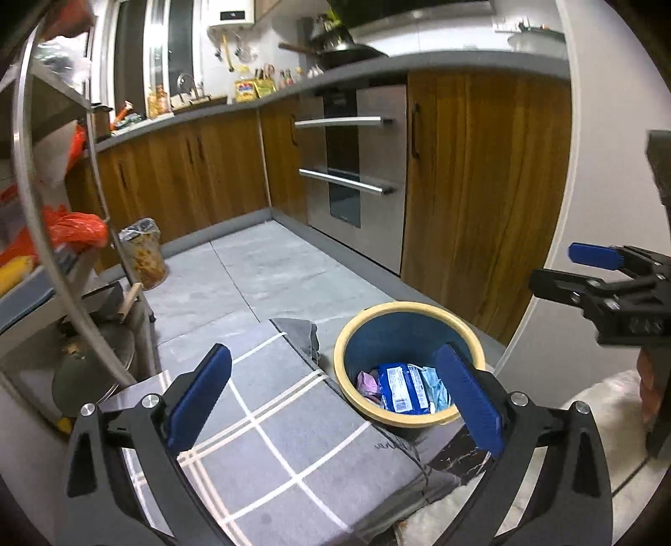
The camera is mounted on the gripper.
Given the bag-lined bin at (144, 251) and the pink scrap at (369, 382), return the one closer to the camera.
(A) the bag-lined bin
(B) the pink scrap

B

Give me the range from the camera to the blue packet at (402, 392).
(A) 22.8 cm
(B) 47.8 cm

B

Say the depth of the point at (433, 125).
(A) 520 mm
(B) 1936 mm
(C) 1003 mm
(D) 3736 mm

A

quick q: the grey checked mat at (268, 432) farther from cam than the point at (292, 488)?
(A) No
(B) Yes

B

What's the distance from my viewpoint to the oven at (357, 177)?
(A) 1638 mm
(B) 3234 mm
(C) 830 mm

C

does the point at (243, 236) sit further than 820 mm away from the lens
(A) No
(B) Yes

B

